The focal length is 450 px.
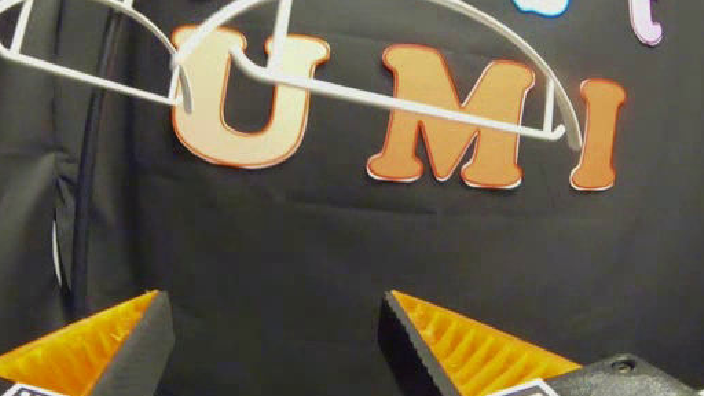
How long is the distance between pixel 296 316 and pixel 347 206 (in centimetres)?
29.6

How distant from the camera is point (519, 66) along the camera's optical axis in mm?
877

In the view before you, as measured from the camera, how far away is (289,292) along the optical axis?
90.8 cm

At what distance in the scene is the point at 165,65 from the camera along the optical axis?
0.792 m

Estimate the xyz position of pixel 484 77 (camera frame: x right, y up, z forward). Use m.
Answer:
(0.286, 0.271, 0.865)

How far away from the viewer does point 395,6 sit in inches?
32.17

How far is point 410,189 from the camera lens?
2.932 ft

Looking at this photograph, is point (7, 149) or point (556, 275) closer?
point (7, 149)

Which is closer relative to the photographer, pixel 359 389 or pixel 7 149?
pixel 7 149

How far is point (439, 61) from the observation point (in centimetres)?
84.4

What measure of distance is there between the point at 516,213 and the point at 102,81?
865 mm

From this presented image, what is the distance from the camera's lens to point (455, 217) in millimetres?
923

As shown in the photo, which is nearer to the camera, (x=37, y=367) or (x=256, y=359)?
(x=37, y=367)

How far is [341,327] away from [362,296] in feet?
0.318

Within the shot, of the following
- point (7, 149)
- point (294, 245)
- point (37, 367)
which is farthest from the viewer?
point (294, 245)

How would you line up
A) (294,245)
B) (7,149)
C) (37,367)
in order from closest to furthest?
1. (37,367)
2. (7,149)
3. (294,245)

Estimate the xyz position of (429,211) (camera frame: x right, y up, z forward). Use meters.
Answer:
(0.161, -0.035, 0.910)

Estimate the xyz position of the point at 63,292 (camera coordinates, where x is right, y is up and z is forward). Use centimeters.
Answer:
(-61.2, -28.1, 81.3)

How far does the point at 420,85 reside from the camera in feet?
2.778

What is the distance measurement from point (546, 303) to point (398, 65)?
757 millimetres

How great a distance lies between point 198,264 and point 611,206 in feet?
3.287

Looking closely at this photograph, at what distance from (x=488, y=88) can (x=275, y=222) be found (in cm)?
53.8

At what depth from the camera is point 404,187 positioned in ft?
2.925
